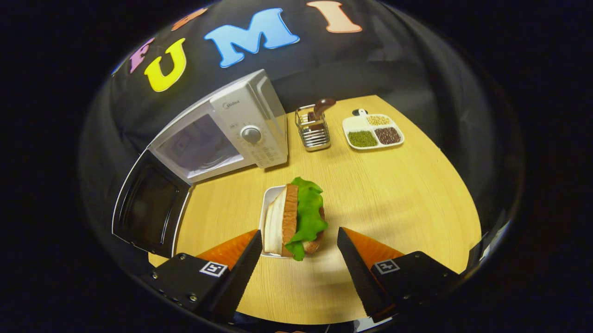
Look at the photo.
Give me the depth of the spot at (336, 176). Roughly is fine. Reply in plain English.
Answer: The depth is 13 in.
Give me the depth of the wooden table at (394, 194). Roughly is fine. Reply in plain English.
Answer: The depth is 10 in.
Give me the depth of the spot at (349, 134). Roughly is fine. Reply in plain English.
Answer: The depth is 15 in.
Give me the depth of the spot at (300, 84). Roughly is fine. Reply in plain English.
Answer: The depth is 19 in.
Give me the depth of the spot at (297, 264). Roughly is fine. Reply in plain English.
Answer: The depth is 9 in.
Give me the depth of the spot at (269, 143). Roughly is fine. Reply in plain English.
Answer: The depth is 13 in.
